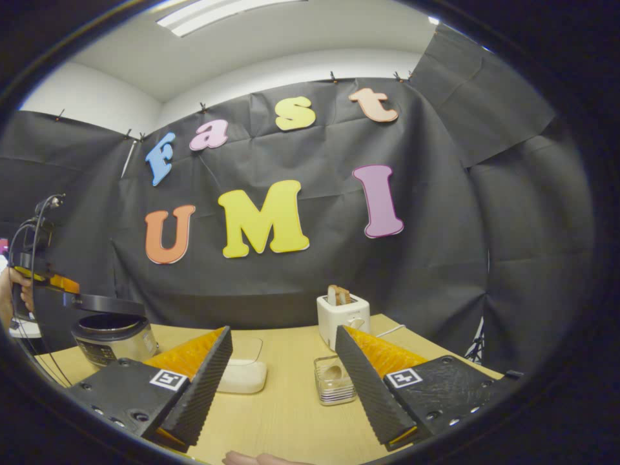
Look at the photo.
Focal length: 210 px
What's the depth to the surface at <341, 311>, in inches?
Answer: Around 20.8in.
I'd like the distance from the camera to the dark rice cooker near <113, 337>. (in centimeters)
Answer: Its depth is about 25.1cm.
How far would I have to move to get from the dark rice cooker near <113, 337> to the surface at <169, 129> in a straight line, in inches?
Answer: Best guess: 54.9in.
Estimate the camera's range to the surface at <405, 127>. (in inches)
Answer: Around 30.1in.
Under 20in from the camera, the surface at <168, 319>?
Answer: no
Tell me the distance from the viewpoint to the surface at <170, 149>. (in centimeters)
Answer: The camera is 97.1cm from the surface at <170, 149>.
